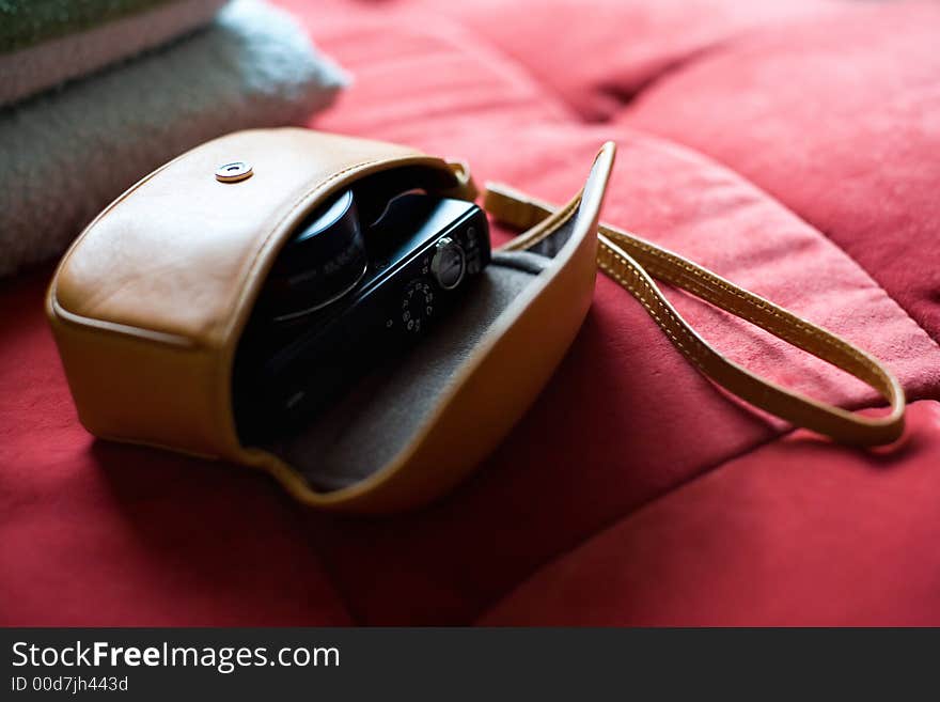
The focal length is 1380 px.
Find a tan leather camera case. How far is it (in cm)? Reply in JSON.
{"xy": [209, 286], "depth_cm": 40.1}
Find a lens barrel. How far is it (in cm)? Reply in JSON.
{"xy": [318, 262], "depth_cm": 41.9}
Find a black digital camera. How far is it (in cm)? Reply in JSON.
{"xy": [350, 301], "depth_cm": 43.2}
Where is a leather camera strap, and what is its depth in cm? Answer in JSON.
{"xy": [731, 299], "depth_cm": 47.5}
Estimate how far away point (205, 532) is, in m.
0.41
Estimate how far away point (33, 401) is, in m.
0.46
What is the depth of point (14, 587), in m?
0.40
